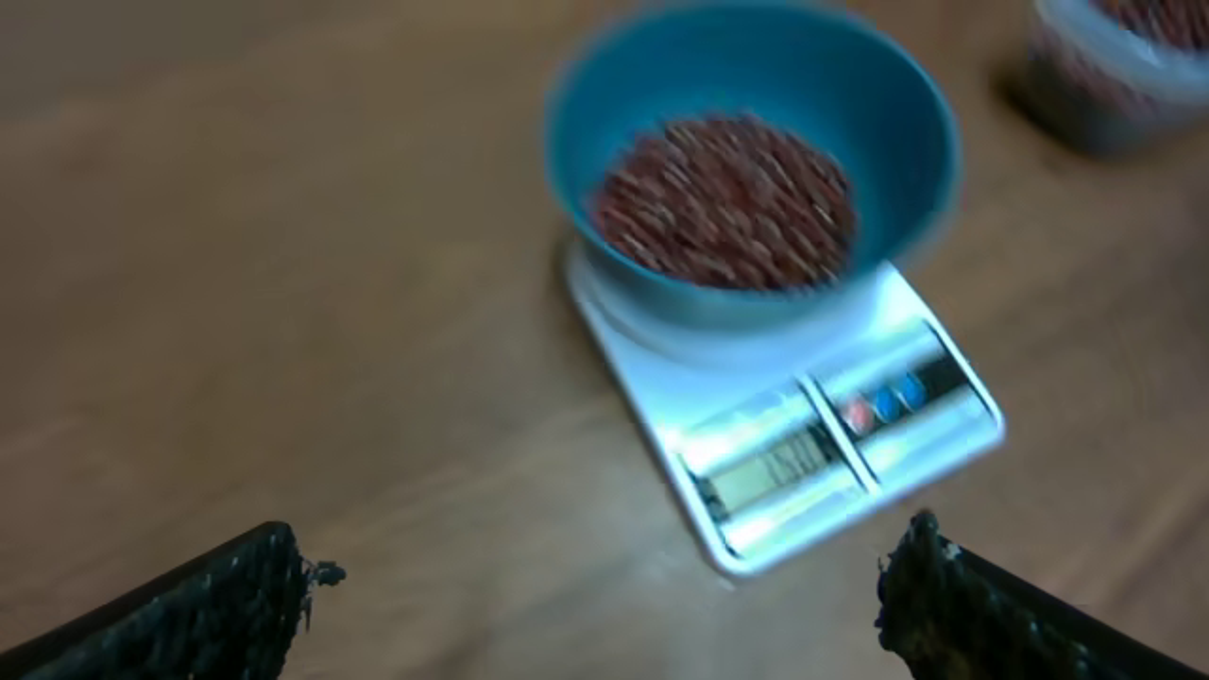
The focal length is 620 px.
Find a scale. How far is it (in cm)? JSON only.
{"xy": [807, 416], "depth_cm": 28.1}
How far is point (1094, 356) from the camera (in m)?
0.31
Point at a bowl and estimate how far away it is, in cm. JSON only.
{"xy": [790, 63], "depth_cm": 29.8}
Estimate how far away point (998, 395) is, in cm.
30.2
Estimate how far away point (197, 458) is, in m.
0.30
